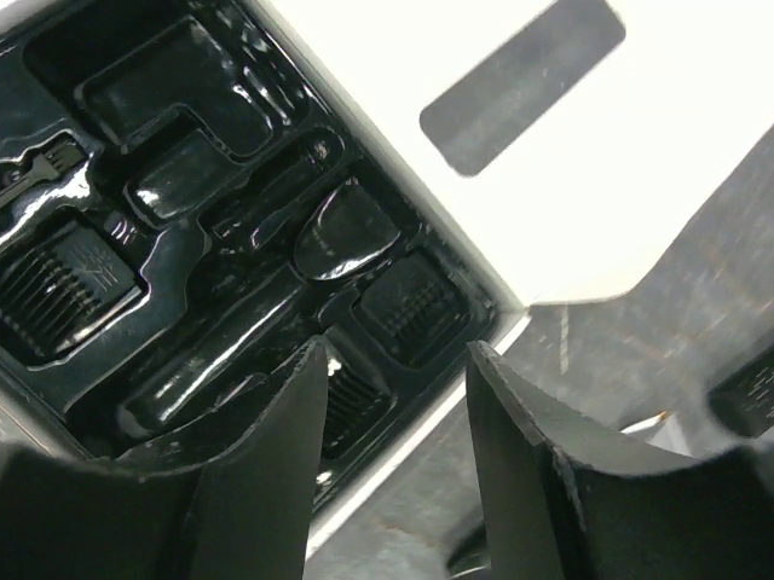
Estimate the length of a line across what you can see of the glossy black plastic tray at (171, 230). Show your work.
True size ≈ 19.2 cm
Edges: (16, 396), (320, 100)
Size in pixels = sqrt((320 - 16)^2 + (396 - 100)^2) = 424 px
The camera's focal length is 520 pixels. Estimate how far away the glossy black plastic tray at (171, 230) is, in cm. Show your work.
Depth = focal length * true size / size in pixels = 520 * 19.2 / 424 = 23.5 cm
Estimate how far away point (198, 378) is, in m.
0.263
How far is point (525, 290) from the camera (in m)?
0.277
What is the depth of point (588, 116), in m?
0.299
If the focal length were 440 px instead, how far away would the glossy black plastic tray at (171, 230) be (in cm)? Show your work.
Depth = focal length * true size / size in pixels = 440 * 19.2 / 424 = 19.9 cm
